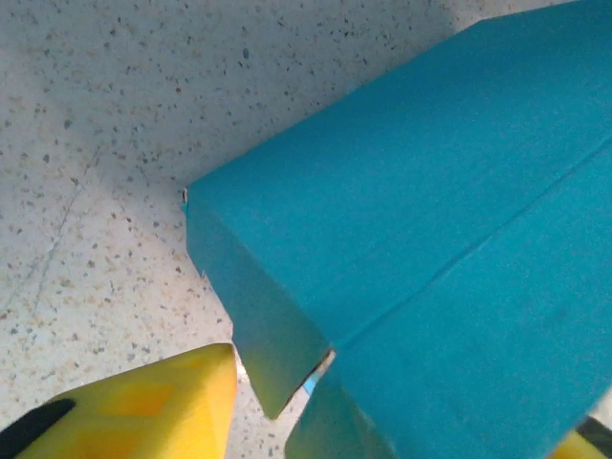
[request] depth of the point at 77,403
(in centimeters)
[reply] 6.3
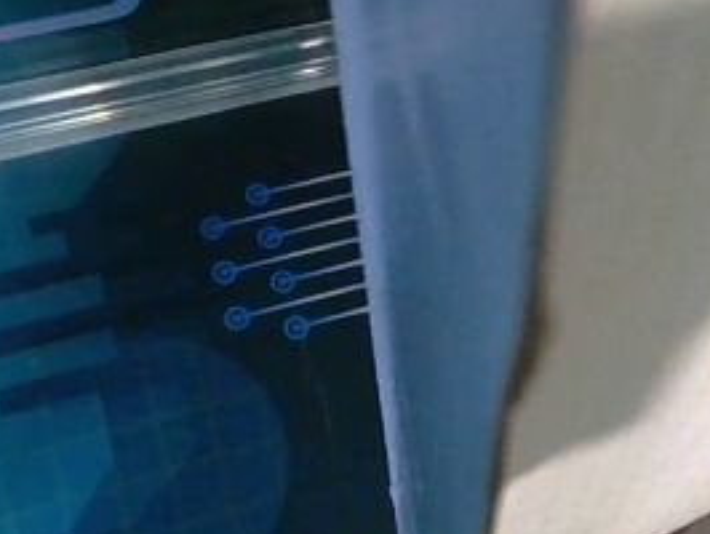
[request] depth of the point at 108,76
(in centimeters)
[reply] 80.4
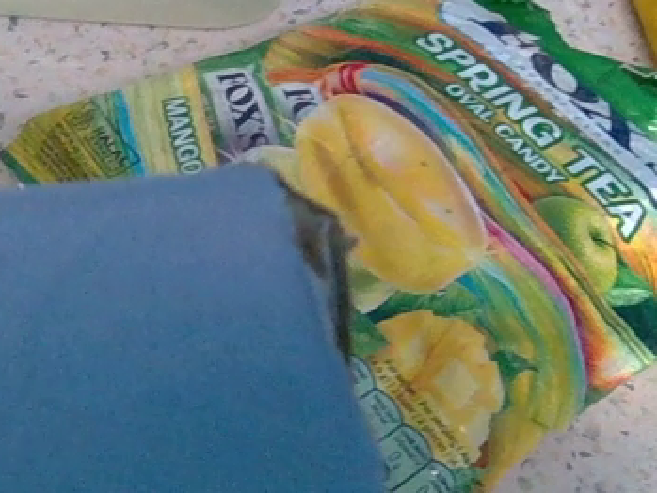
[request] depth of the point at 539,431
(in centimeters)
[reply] 15.4
